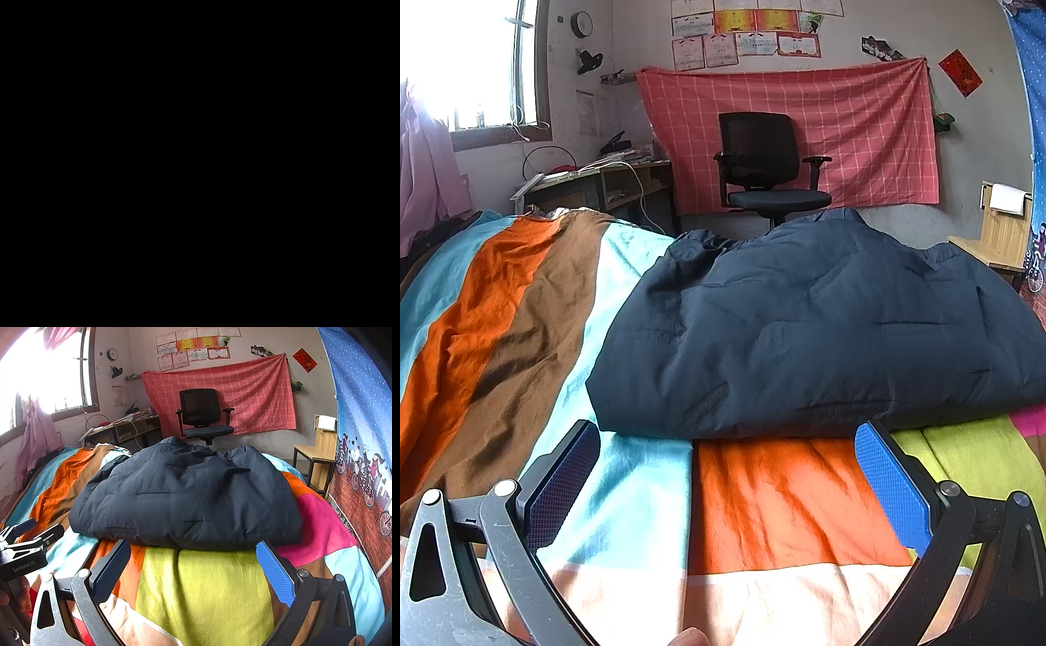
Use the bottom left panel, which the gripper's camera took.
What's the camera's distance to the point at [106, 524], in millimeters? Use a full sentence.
Looking through the camera, the point at [106, 524] is about 272 millimeters away.
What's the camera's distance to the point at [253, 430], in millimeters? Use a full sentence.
The point at [253, 430] sits 1671 millimeters from the camera.
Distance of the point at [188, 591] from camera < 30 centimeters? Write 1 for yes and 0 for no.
1
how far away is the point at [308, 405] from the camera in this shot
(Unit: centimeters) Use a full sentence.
Relative to the camera, the point at [308, 405] sits at a depth of 128.4 centimeters.
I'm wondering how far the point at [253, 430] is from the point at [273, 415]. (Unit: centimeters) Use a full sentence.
Going straight from the point at [273, 415] to the point at [253, 430] covers 35.7 centimeters.
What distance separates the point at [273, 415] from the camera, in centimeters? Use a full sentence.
The point at [273, 415] sits 151.3 centimeters from the camera.
